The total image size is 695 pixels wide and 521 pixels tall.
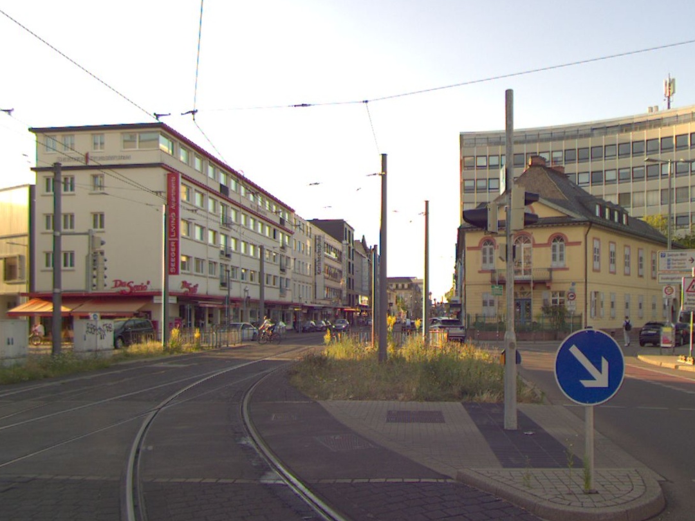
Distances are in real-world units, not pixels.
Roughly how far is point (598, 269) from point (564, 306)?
957 cm

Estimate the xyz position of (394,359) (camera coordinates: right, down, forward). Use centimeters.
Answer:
(154, 306, 2011)

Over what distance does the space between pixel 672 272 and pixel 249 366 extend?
20737 millimetres

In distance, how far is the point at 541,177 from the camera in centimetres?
5479

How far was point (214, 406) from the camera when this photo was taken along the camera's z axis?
10.9 metres

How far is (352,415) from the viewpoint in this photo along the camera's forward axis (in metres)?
9.44

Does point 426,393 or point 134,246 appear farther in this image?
point 134,246

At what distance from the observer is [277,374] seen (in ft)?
55.7

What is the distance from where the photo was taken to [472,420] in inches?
346

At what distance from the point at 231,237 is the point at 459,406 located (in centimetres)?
5703

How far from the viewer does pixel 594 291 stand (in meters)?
51.1

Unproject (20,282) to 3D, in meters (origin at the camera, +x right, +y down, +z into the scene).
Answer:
(-25.65, 1.76, 50.91)

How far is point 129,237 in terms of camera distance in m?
49.1

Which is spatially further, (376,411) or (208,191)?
(208,191)

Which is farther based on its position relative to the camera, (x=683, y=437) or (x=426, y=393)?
(x=426, y=393)

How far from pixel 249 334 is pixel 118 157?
16342 millimetres

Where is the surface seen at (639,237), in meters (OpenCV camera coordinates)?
(27.45, -2.05, 58.74)

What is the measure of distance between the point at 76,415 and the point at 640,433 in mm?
8205

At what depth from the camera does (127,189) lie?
4952cm

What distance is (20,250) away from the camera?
5122 centimetres

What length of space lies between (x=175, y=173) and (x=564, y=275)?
102 ft

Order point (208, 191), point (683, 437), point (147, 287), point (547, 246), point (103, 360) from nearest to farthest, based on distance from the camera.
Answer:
point (683, 437)
point (103, 360)
point (147, 287)
point (547, 246)
point (208, 191)

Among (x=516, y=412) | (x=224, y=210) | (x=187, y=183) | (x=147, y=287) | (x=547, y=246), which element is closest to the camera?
(x=516, y=412)
